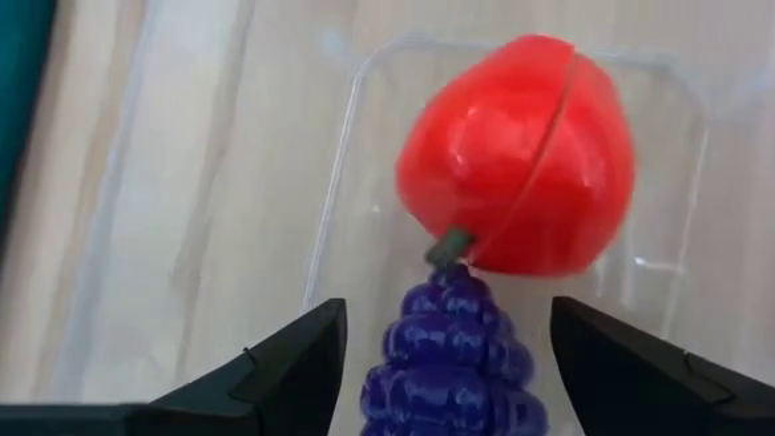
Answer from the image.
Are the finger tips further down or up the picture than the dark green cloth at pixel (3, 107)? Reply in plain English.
In the picture, the finger tips appear further down.

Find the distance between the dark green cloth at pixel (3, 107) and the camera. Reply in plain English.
The photo places the dark green cloth at pixel (3, 107) at a depth of 0.196 metres.

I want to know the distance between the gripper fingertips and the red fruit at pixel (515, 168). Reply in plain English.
The separation between the fingertips and the red fruit at pixel (515, 168) measures 0.040 metres.

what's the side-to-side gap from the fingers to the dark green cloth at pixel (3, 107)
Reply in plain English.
The lateral shift required before the jaws line up with the dark green cloth at pixel (3, 107) is 0.195 metres to the left.

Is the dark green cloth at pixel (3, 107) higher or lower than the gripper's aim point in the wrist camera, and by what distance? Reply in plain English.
In the gripper frame, the vertical correction needed to align with the dark green cloth at pixel (3, 107) is 0.045 metres up.

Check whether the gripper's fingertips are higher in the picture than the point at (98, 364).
Yes.

